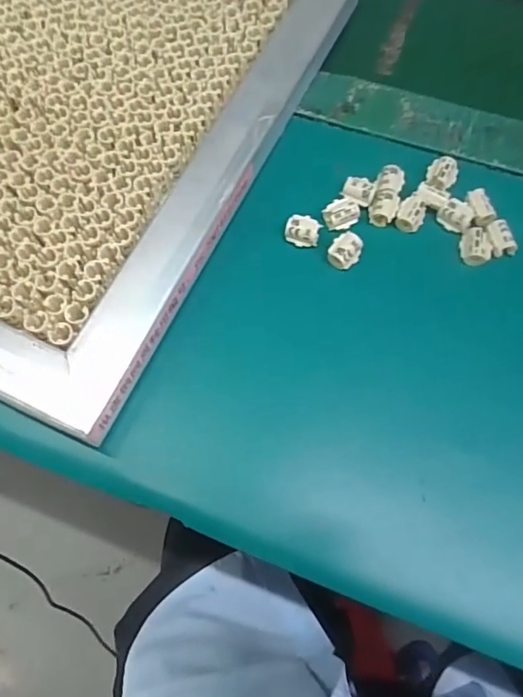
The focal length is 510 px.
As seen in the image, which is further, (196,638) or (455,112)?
(196,638)

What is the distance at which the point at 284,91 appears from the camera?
37.1 centimetres

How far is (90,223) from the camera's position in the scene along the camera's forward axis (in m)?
0.336

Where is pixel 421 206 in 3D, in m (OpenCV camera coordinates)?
(0.109, -0.097, 0.347)

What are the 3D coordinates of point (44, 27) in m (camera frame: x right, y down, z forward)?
(-0.174, -0.257, 0.408)

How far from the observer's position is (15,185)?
0.348 m

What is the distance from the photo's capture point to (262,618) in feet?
1.523

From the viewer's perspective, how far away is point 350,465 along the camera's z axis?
0.405 metres

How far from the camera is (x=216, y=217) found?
335 mm

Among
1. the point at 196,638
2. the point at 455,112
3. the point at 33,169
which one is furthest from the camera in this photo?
the point at 196,638

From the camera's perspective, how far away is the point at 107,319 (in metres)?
0.306

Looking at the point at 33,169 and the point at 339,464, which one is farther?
the point at 339,464

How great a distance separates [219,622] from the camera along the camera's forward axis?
45.1 centimetres

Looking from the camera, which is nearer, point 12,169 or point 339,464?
point 12,169

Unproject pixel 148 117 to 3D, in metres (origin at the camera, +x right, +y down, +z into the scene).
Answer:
(-0.082, -0.168, 0.371)

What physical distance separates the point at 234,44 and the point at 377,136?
0.436 feet

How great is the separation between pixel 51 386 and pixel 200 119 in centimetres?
21.7

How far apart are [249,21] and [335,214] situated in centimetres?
19.0

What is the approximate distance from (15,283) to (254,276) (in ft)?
0.522

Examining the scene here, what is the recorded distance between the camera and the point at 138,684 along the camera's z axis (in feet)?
1.475

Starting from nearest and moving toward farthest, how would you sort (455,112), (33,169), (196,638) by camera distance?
1. (33,169)
2. (455,112)
3. (196,638)

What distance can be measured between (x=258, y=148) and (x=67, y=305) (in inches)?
6.67

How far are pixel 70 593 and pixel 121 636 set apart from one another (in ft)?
1.693
